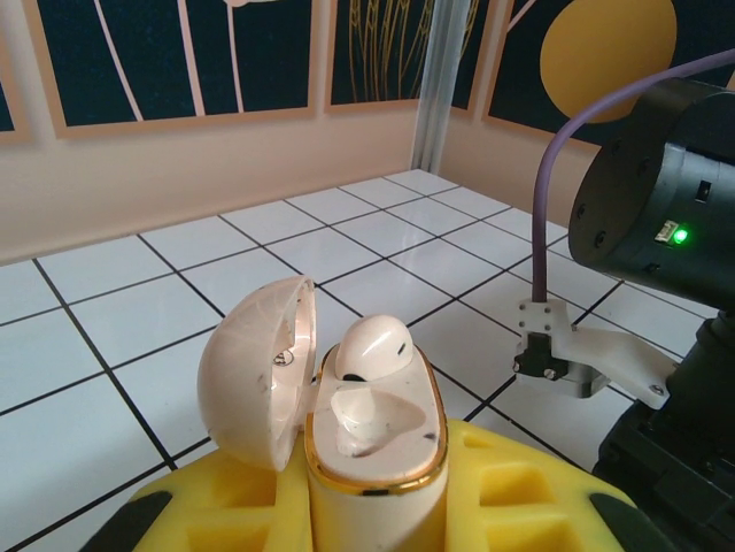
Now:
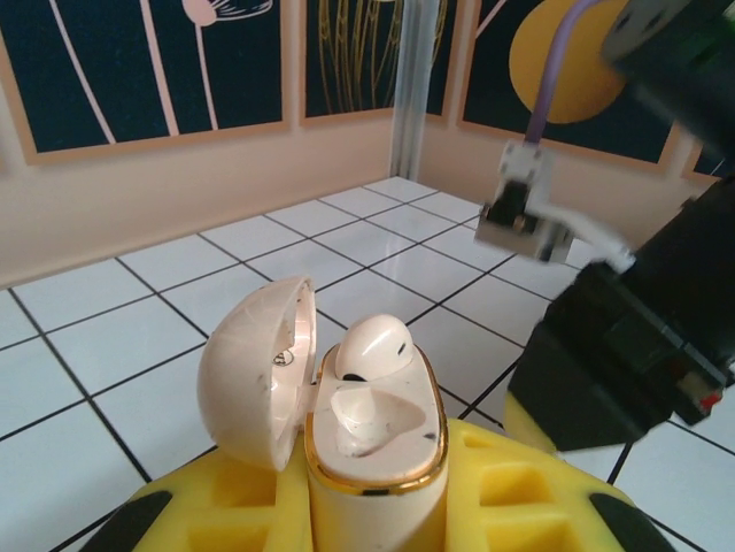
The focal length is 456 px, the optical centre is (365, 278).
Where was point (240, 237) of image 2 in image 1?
[260, 221]
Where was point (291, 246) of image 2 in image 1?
[310, 233]
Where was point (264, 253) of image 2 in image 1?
[283, 238]
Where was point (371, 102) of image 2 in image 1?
[397, 93]
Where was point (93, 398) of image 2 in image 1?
[112, 371]
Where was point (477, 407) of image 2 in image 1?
[491, 403]
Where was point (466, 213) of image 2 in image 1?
[487, 209]
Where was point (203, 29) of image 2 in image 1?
[235, 10]
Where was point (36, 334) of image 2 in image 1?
[58, 305]
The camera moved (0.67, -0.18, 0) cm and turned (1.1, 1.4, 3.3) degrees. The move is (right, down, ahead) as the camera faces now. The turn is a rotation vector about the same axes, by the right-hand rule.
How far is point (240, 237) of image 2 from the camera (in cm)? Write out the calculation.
Match in image 1: (260, 221)
Lens distortion: small
With the camera's turn undone = (260, 221) rotated by (-1.1, -1.4, -3.3) degrees = (246, 236)
Parallax in x = 246 − 240 = 6 px, too small to triangulate
Depth by eye ≈ 56.7 cm
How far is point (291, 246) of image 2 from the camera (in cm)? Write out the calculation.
Match in image 1: (310, 233)
Lens distortion: small
With the camera's turn undone = (310, 233) rotated by (-1.1, -1.4, -3.3) degrees = (297, 245)
Parallax in x = 297 − 291 = 6 px, too small to triangulate
Depth by eye ≈ 55.5 cm
